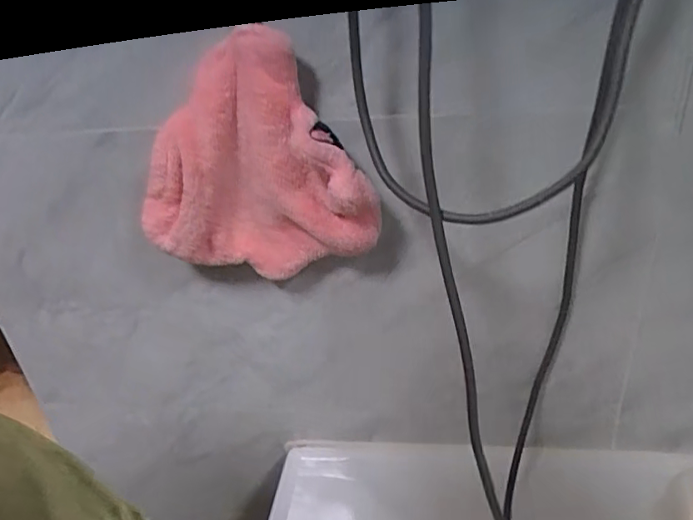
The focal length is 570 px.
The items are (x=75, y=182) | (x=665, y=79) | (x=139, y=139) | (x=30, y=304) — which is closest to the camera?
(x=665, y=79)

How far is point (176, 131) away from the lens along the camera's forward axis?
1.316ft

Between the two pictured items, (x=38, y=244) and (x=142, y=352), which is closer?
(x=38, y=244)

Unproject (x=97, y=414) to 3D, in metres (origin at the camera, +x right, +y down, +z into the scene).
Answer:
(-0.274, 0.170, 0.629)

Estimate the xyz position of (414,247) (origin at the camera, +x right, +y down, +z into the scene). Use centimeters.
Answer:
(5.5, -1.0, 46.0)

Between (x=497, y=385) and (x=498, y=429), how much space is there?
0.200 feet

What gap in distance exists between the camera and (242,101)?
1.293 feet

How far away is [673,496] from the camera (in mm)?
474

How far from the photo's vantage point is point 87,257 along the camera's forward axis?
20.23 inches

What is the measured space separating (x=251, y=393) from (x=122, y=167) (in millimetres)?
260

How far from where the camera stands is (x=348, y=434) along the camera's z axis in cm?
59.0

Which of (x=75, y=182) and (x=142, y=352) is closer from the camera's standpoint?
(x=75, y=182)

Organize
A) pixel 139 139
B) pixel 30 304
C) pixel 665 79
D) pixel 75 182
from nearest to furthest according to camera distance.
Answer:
1. pixel 665 79
2. pixel 139 139
3. pixel 75 182
4. pixel 30 304

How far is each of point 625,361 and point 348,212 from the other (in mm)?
298

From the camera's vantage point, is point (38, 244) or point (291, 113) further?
point (38, 244)

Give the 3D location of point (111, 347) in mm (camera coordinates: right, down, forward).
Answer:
(-239, 88, 579)

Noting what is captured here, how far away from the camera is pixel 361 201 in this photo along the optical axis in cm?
38.4

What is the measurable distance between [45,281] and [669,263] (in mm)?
549

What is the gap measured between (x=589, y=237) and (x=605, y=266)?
0.100 feet

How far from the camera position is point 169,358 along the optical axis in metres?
0.576

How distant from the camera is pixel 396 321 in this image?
506 millimetres

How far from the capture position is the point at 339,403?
569 millimetres

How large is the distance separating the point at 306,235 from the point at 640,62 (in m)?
0.256
